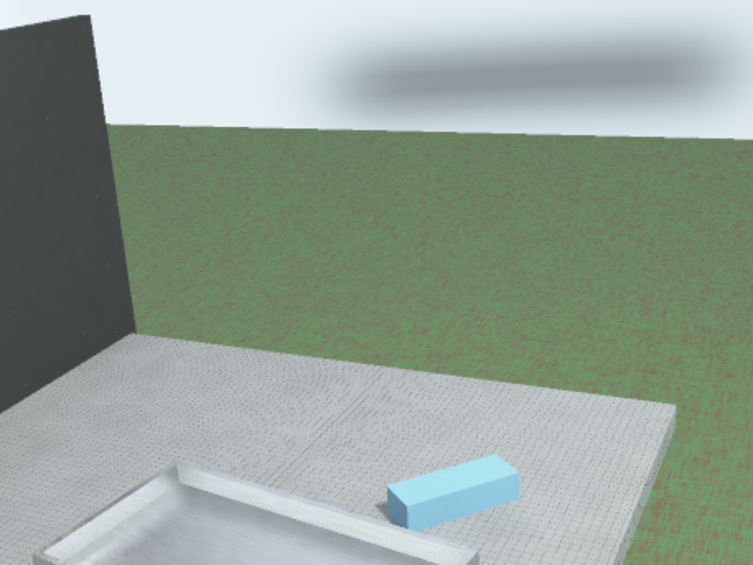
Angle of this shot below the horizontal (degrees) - 19 degrees
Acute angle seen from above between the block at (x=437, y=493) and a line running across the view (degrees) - 26 degrees
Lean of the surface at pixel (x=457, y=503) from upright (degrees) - 0 degrees
